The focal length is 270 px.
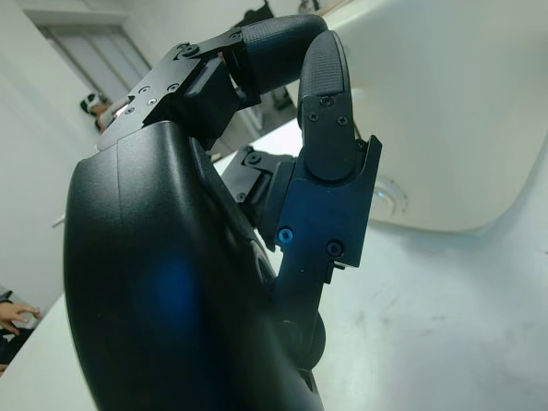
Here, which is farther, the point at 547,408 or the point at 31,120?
the point at 31,120

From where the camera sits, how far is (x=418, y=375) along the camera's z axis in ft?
0.46

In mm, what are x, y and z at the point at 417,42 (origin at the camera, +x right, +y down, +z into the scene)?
(63, -71, 117)

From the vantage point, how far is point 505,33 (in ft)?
0.42

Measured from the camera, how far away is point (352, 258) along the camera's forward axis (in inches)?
2.14

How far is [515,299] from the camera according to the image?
0.453 ft

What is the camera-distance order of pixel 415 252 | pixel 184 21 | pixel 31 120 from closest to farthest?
pixel 415 252, pixel 31 120, pixel 184 21

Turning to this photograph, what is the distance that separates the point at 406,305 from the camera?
0.17m

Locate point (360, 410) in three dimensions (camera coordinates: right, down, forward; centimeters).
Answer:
(4.4, 10.4, 14.2)

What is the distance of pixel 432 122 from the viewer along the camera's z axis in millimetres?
134

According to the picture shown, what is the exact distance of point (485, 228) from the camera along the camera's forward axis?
17.2cm

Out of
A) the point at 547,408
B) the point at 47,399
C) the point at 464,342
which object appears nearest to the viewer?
the point at 547,408

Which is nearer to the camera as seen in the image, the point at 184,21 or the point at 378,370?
the point at 378,370

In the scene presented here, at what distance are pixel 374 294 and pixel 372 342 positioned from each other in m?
0.03

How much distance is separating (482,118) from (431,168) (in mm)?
33

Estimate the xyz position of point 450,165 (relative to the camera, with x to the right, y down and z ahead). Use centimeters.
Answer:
(9.4, -2.1, 14.4)

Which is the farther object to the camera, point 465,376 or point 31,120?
point 31,120

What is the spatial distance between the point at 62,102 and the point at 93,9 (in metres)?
1.15

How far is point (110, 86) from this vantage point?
7.195 feet

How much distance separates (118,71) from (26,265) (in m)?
1.81

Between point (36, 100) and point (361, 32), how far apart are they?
1953 mm

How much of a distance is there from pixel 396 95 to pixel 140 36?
10.847ft

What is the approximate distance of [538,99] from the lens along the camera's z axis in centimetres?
16.4
